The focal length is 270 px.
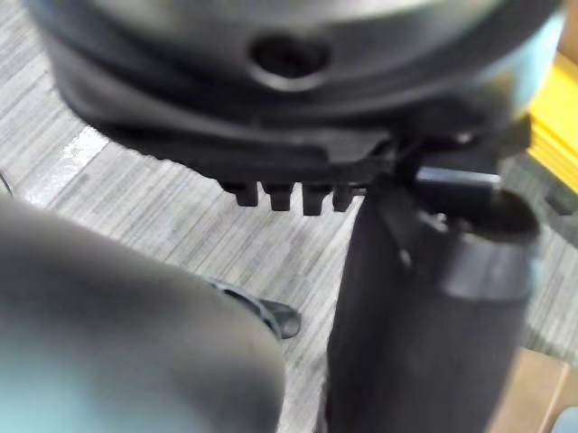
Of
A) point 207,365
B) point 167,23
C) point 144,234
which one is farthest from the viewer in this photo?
point 144,234

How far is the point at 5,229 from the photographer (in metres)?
0.07

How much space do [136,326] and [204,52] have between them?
0.254 feet

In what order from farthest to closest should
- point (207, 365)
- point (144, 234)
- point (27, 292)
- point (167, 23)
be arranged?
point (144, 234) > point (207, 365) > point (27, 292) > point (167, 23)

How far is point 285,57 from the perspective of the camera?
0.04 m

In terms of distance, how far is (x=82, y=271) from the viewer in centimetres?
7.5

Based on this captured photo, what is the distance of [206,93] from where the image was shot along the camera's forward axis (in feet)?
0.15

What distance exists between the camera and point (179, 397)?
0.08m

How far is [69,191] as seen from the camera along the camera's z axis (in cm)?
56.8

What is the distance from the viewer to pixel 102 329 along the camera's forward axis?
0.07 meters

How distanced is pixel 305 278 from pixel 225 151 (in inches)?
22.07

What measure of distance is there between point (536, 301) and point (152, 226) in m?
0.92

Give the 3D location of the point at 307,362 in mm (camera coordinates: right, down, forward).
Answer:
(13, 287, 589)

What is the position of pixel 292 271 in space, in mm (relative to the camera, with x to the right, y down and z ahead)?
(-21, 90, 598)

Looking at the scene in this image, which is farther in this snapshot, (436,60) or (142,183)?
(142,183)

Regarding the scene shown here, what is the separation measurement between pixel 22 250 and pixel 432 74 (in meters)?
0.10

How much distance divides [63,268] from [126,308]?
0.02m

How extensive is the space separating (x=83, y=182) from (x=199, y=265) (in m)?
0.30

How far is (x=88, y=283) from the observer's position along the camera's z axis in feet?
0.24

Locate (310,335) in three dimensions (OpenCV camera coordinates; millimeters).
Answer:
(19, 230, 593)

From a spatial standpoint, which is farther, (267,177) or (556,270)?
(556,270)

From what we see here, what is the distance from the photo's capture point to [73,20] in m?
0.04

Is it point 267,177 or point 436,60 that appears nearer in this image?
point 436,60
